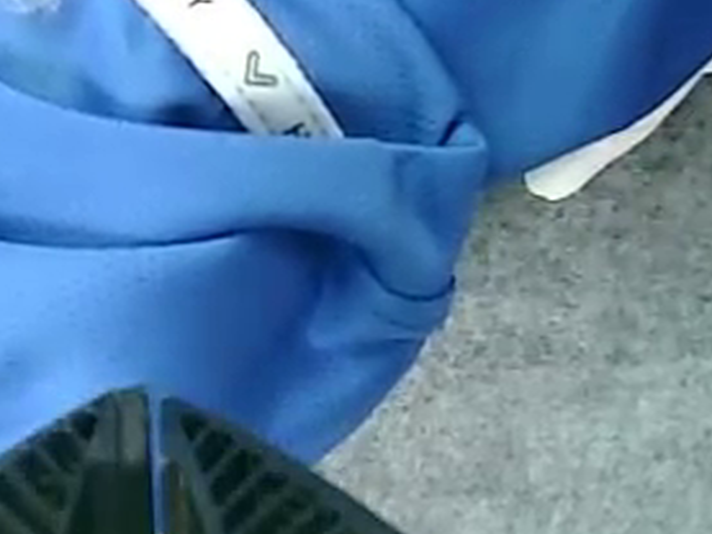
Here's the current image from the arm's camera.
### Pixel (643, 157) is how far from the camera? (in meters)
About 0.214 meters.

### depth from camera for pixel (155, 275)
(in meters)
About 0.133 meters.

### Relative to the camera, is pixel (497, 335) farther off than pixel (134, 478)?
Yes.

### Could you estimate how far pixel (435, 55) is from the camera? (in meters)
About 0.150 meters.

